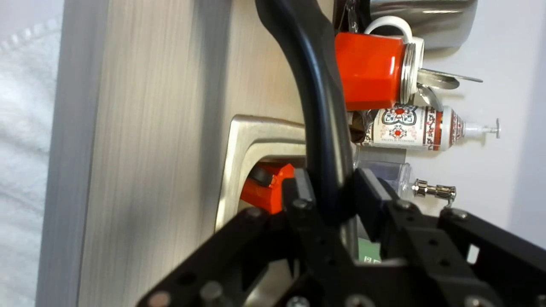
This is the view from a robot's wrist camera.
[request] how far away is the point at x=86, y=207 from the point at x=243, y=44
[cm] Number only.
[reply] 17.2
[request] Let me know the depth of the point at x=235, y=99. [cm] Number only.
[reply] 26.4
[request] closest to cam between the point at x=321, y=139 and the point at x=243, y=44?
[reply] point at x=321, y=139
[request] What's the depth to the point at x=221, y=22? [cm] Number only.
[reply] 23.1
[request] Given the point at x=486, y=190 and the point at x=86, y=207, return the one farther from the camera.
[reply] point at x=486, y=190
[request] How far from the camera would you say the point at x=186, y=77 is? [cm] Number only.
[reply] 20.7
[request] need distance the point at x=186, y=77 to the point at x=235, y=99
[cm] Number only.
[reply] 6.3
